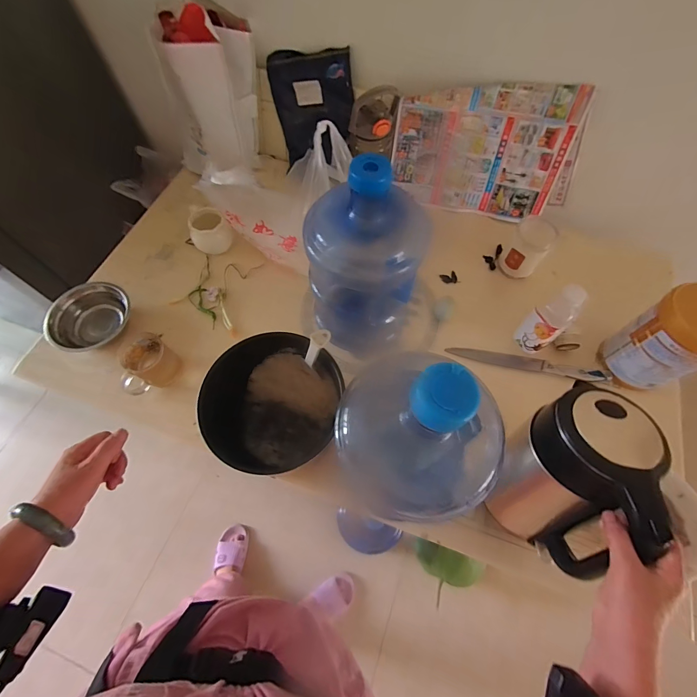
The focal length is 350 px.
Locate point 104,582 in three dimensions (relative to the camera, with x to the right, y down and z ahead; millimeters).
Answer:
(-806, 770, 1147)

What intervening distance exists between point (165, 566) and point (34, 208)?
1.300 metres

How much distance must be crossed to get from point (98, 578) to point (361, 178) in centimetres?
145.9

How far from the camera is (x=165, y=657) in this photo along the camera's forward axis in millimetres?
346

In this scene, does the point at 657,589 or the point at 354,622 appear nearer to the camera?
the point at 657,589

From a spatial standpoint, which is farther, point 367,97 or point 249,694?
point 367,97

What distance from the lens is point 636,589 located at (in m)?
0.338

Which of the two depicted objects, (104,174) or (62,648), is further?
(104,174)

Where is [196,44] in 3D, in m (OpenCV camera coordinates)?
(-0.318, -0.635, 0.725)

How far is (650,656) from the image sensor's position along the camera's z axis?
31.7 cm

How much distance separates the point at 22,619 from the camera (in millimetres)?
338

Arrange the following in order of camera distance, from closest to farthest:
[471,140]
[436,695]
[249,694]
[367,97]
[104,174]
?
1. [249,694]
2. [367,97]
3. [471,140]
4. [436,695]
5. [104,174]

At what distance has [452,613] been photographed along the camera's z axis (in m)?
1.102

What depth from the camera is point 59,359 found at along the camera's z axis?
781 millimetres

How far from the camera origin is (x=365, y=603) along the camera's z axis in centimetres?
118.3

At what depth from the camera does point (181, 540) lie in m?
1.288

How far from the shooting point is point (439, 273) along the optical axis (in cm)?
84.1

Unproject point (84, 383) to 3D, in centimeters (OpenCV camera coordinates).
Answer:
(-66.0, 8.9, 86.8)

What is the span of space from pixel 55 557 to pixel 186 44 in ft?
4.700

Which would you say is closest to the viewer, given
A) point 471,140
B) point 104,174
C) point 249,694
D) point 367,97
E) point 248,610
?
point 249,694

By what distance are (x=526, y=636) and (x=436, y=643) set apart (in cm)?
26.5

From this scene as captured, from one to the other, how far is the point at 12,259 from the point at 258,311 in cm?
87.2

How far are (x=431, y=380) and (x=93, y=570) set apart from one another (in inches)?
55.79
